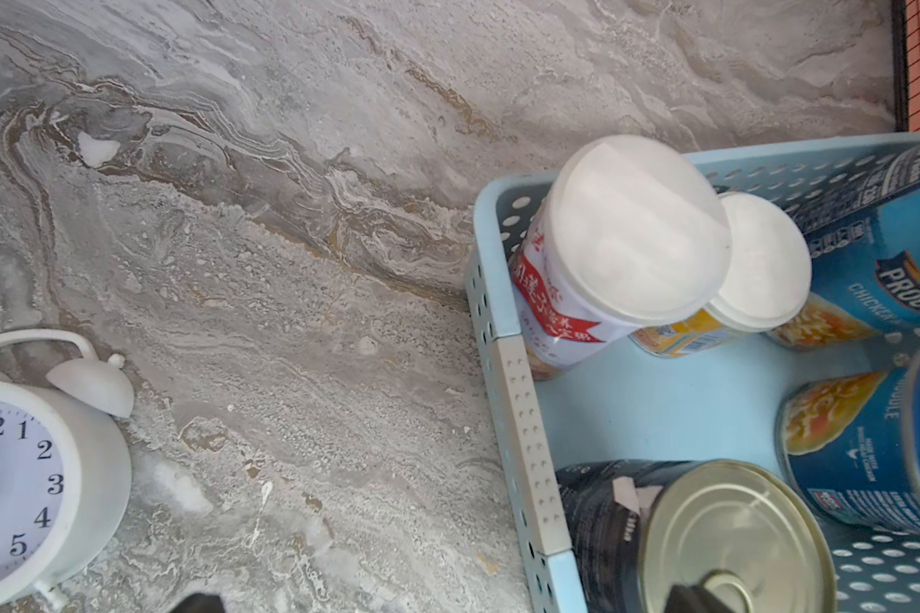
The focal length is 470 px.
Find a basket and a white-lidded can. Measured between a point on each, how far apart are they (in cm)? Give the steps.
Basket: at (639, 405), depth ≈ 27.6 cm
White-lidded can: at (620, 261), depth ≈ 15.4 cm
Gap in the image plane ≈ 8.3 cm
Depth gap = 27.6 − 15.4 = 12.2 cm
Distance = √(gap in the image plane² + depth gap²) = √(8.3² + 12.2²) = 14.8 cm
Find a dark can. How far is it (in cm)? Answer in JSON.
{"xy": [666, 524], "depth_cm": 15.4}
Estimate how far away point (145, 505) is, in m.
0.222
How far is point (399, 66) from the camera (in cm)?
29.8
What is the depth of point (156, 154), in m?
0.258
